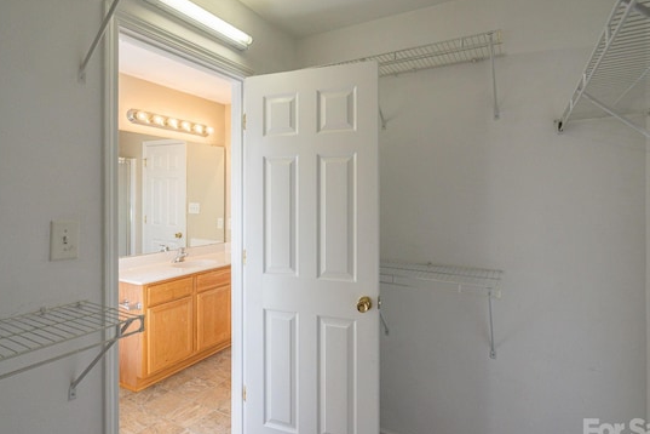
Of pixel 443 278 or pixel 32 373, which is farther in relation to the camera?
pixel 443 278

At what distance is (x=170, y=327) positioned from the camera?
2.81 metres

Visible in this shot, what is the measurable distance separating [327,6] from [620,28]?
1.55 m

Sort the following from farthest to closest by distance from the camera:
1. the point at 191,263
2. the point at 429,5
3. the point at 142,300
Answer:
the point at 191,263, the point at 142,300, the point at 429,5

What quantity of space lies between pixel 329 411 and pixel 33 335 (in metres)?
1.27

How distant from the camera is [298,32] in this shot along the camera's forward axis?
224cm

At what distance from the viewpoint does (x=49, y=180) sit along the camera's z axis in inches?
44.2

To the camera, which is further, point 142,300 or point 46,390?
point 142,300

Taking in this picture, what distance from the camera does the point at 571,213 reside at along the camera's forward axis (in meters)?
1.63

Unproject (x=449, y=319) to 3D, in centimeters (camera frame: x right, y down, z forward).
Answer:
(68, 56, 186)

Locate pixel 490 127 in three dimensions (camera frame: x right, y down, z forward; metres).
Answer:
(0.84, -0.45, 1.79)

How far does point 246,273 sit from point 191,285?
1383 mm

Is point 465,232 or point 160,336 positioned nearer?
point 465,232

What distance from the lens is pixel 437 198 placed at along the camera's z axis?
191 centimetres

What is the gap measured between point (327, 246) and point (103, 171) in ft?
3.20

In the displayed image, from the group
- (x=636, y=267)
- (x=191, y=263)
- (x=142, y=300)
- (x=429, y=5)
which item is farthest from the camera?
(x=191, y=263)

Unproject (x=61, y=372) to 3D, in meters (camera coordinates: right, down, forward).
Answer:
(-0.88, 0.52, 1.12)

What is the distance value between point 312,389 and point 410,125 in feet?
4.97

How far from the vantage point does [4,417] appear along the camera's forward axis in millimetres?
990

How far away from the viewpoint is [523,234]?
1.72m

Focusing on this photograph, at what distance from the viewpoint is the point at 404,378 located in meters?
1.97

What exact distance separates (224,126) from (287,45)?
6.86 ft

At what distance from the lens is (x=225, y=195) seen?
13.5 ft
